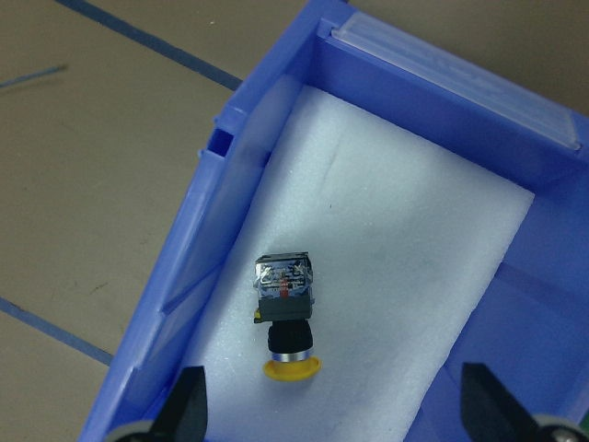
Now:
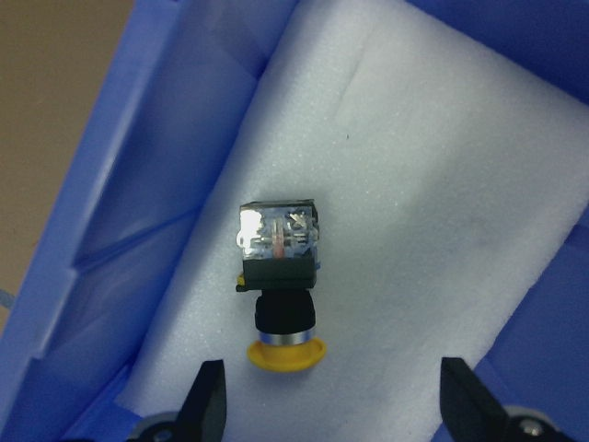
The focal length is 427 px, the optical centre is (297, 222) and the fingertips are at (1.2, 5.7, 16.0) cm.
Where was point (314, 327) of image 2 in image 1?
[312, 347]
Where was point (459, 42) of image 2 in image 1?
[406, 137]
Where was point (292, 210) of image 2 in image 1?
[292, 262]
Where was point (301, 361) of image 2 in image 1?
[303, 373]
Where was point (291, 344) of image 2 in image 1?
[295, 361]
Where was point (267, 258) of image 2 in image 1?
[276, 297]
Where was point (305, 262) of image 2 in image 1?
[303, 299]
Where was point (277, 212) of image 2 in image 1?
[282, 264]
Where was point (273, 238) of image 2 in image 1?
[280, 282]
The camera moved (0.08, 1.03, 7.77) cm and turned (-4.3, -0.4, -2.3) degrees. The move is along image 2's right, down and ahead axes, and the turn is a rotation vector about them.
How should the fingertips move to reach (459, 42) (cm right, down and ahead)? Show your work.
Same point in image 1: (406, 137)
Lens distortion: small
With the camera's turn undone = (406, 137) rotated by (4.3, 0.4, 2.3) degrees = (415, 108)
Disparity in y = 108 - 42 = 66 px
Pixels from centre = 108 - 222 = -114 px
Depth = (focal length * move down - pixels from centre * move ahead) / disparity = (427 * 1.03 - (-114) * 7.77) / 66 = (439.81 - (-885.78)) / 66 = 1325.59 / 66 = 20.1 cm
Right of the camera = (x - centre x) * depth / focal length = (459 - 297) * 20.1 / 427 = 7.6 cm
Down from the camera = (y - centre y) * depth / focal length = (42 - 222) * 20.1 / 427 = -8.5 cm
From the fingertips = (right, down, depth) - fingertips = (7.6, -8.5, 20.1) - (1.2, 5.7, 16.0) = (6.4, -14.2, 4.1) cm
Between the fingers? no
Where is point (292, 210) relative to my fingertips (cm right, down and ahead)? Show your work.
Same point in image 1: (292, 262)
Lens distortion: small
With the camera's turn undone = (292, 262) rotated by (4.3, 0.4, 2.3) degrees = (294, 230)
Disparity in y = 230 - 210 = 20 px
Pixels from centre = 230 - 222 = 8 px
Depth = (focal length * move down - pixels from centre * move ahead) / disparity = (427 * 1.03 - 8 * 7.77) / 20 = (439.81 - 62.16) / 20 = 377.65 / 20 = 18.9 cm
Right of the camera = (x - centre x) * depth / focal length = (292 - 297) * 18.9 / 427 = -0.2 cm
Down from the camera = (y - centre y) * depth / focal length = (210 - 222) * 18.9 / 427 = -0.5 cm
From the fingertips = (right, down, depth) - fingertips = (-0.2, -0.5, 18.9) - (1.2, 5.7, 16.0) = (-1.4, -6.2, 2.9) cm
Between the fingers? no
